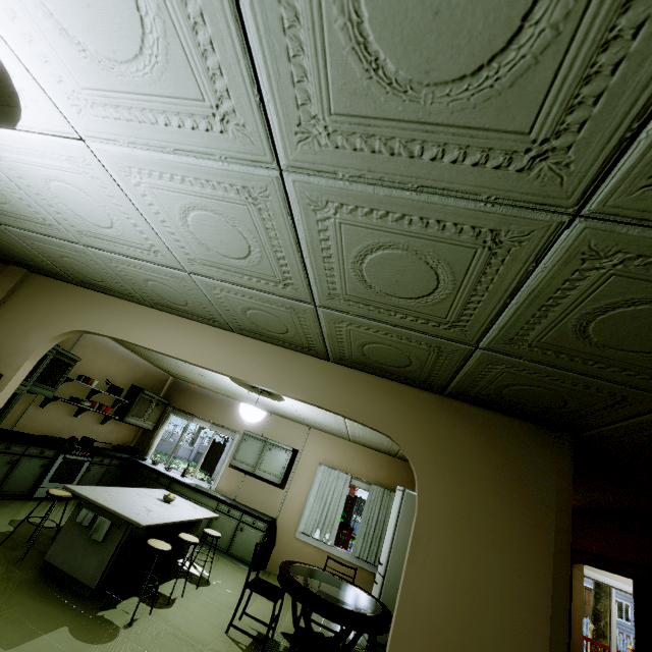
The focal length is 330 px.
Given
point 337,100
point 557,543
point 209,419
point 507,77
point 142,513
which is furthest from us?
point 209,419

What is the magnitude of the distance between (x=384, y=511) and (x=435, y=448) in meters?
4.89

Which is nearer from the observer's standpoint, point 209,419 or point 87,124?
point 87,124

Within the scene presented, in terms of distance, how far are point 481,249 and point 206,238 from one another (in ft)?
4.71

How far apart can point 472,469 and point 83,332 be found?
4.02 meters

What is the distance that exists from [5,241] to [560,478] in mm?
5351

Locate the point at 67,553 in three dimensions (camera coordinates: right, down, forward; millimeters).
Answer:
(-2783, 2454, 3514)

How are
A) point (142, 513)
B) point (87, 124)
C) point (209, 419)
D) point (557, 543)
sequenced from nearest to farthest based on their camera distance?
point (87, 124)
point (557, 543)
point (142, 513)
point (209, 419)

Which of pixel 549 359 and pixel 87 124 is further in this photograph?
pixel 549 359

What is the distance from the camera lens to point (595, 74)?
708 millimetres

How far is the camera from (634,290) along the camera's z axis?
1160mm

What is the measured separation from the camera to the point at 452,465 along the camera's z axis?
2.51 metres

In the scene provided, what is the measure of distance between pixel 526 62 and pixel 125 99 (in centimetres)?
130

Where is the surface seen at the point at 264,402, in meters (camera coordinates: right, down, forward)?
(-1.27, 1.58, 6.69)

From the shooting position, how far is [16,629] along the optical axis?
263cm

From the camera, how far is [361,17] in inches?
30.0

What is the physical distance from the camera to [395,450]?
618 centimetres

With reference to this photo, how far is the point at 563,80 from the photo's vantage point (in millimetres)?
734

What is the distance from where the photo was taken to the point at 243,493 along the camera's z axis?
23.1 feet

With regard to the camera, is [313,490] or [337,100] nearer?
[337,100]

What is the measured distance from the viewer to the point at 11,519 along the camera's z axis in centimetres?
439

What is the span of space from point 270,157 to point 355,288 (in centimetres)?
80

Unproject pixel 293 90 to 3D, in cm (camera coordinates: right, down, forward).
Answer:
(-9, -69, 96)
